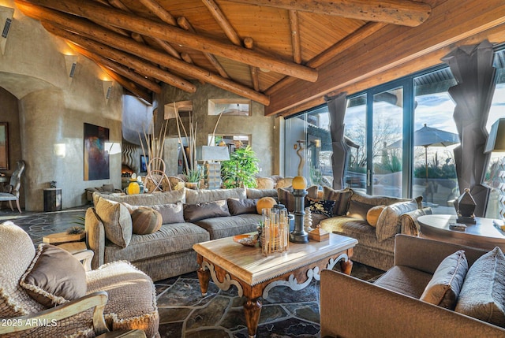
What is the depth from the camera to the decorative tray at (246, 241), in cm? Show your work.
Edges: (232, 239), (258, 240)
Actual size across the line of sight ≈ 23.3 cm
Size in pixels = √((258 − 232)² + (240 − 239)²) = 26 px
Focal length ≈ 250 px
Distance from the camera = focal length × actual size / size in pixels = 250 × 23.3 / 26 = 224.0 cm
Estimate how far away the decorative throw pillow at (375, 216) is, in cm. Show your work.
Edges: (383, 205), (372, 226)
Actual size across the line of sight ≈ 30.5 cm
Size in pixels = √((383 − 372)² + (226 − 205)²) = 24 px
Distance from the camera = focal length × actual size / size in pixels = 250 × 30.5 / 24 = 317.7 cm
